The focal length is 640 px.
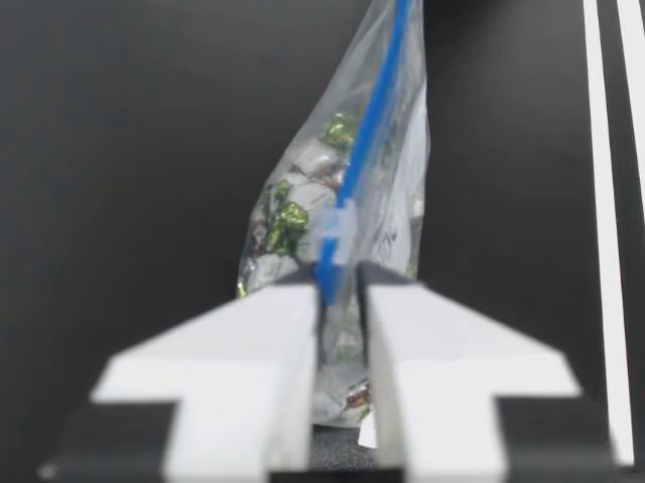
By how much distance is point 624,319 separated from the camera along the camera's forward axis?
12.46 inches

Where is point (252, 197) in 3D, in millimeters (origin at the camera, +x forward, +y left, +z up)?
(324, 45, 20)

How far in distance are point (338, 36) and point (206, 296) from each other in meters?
0.20

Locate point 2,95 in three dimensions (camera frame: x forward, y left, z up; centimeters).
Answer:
(33.6, 17.8, 7.5)

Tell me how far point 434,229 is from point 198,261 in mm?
119

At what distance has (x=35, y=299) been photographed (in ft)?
0.90

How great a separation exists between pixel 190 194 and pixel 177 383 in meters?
0.26

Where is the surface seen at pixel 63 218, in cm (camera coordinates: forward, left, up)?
(29.9, 13.0, 0.9)

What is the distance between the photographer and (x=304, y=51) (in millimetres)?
393

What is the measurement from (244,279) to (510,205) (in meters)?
0.16

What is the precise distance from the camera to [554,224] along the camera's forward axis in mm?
345

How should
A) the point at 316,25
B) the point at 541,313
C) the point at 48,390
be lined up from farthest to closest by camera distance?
the point at 316,25 > the point at 541,313 > the point at 48,390

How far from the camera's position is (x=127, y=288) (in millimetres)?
284

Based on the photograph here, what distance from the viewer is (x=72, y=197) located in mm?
306

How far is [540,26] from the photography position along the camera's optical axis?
449 mm

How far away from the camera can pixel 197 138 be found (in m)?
0.34

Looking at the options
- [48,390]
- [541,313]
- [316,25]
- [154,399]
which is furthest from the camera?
[316,25]

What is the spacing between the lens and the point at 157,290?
286mm

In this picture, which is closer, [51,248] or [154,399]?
[154,399]

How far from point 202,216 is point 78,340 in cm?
8.1

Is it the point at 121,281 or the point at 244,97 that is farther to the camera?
the point at 244,97

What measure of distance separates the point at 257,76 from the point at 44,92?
11.5cm

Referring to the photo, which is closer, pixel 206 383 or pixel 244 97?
pixel 206 383
